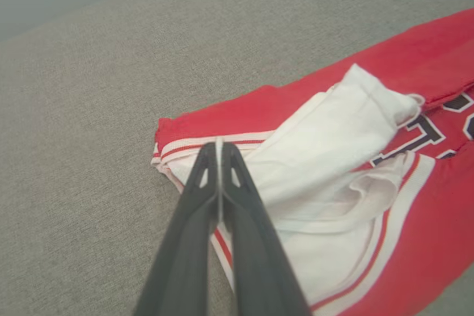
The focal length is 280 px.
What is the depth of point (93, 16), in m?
0.330
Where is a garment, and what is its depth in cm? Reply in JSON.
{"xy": [413, 202], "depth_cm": 16.9}
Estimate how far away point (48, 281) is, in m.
0.173
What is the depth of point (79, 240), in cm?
18.4
